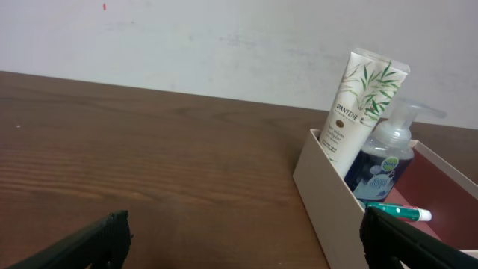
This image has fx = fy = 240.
Along the approach axis only, how far from the fingertips to the bottle @ (384, 158)? 0.201m
Is the small box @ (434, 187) to your left, gripper-wise? Write 1 for yes and 0 for no. 0
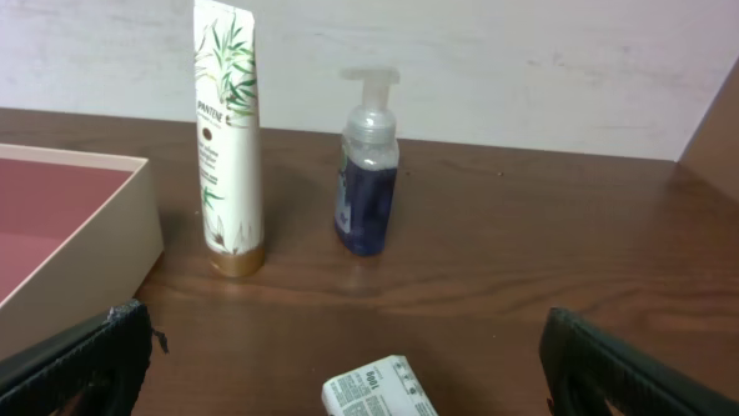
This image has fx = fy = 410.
Along the approach axis only, how far from the fingertips to the bottle @ (371, 151)? 0.251m
Is the bottle @ (371, 151) to your left, gripper-wise? Write 1 for yes and 0 for no. 0
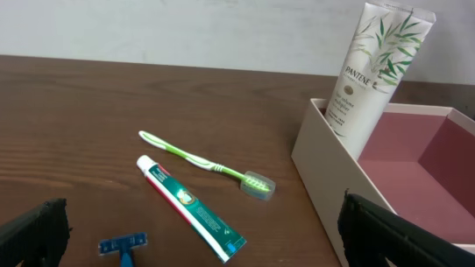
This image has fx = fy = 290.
Along the approach axis only, how far from the fingertips to the toothbrush? 0.176m
Is the tube @ (395, 24) to your left, gripper-wise? Write 1 for yes and 0 for no. 0
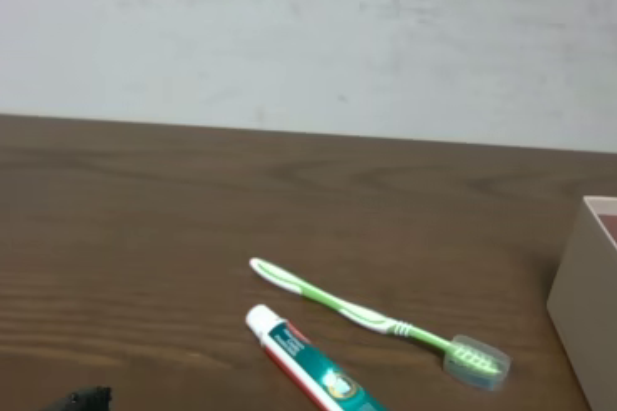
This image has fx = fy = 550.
Along the approach axis only, how far from the fingertips to the toothbrush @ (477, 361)? 0.177m
Is the toothbrush to your left, gripper-wise? Write 1 for yes and 0 for no. 0
